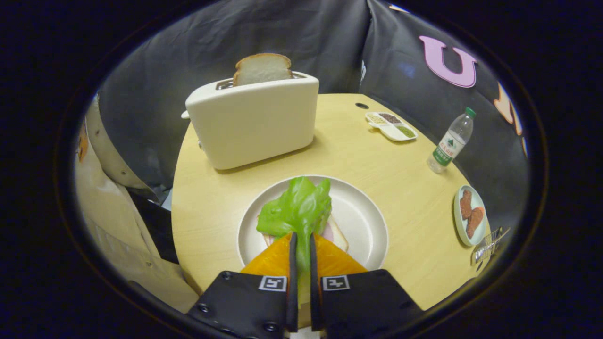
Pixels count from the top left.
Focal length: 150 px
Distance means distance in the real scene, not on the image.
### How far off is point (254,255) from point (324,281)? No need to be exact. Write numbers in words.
fourteen centimetres

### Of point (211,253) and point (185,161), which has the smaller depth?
point (211,253)

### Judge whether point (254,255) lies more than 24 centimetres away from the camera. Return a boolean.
false

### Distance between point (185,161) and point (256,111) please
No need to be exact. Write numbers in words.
twenty-three centimetres

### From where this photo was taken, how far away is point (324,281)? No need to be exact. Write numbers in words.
six centimetres

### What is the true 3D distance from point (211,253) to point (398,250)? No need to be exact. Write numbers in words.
twenty-nine centimetres

